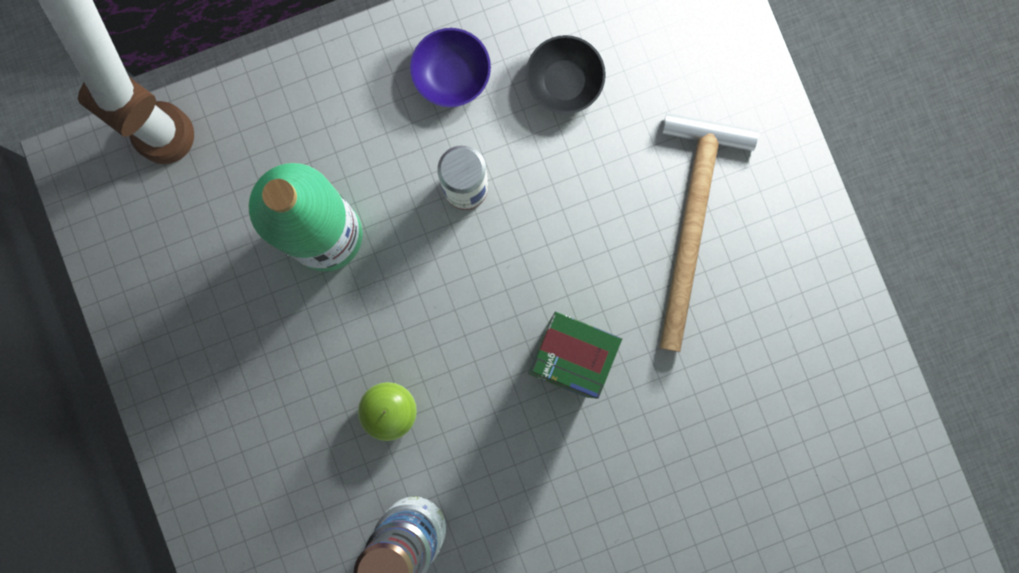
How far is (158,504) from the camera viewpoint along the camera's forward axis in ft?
4.865

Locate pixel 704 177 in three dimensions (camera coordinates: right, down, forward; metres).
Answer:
(0.229, -0.128, 1.489)

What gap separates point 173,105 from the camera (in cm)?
148.9

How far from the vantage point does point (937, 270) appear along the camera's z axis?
7.836 feet

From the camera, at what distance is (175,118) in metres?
1.484

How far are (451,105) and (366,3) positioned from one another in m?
1.015

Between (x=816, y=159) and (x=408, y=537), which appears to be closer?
(x=408, y=537)

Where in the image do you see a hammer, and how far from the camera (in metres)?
(696, 209), 1.486 metres

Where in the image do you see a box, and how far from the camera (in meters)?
[575,356], 1.282 meters

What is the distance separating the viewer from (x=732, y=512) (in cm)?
148.3

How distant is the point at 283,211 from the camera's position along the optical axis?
1207 millimetres

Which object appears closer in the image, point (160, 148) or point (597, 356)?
point (597, 356)

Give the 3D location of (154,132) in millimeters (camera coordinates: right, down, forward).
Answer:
(-397, -172, 1420)

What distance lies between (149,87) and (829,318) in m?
1.462

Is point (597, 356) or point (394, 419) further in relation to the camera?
point (394, 419)

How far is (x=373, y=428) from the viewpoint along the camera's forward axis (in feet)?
4.711

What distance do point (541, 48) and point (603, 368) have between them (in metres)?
0.428

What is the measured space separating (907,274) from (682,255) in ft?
3.466

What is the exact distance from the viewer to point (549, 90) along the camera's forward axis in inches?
59.79
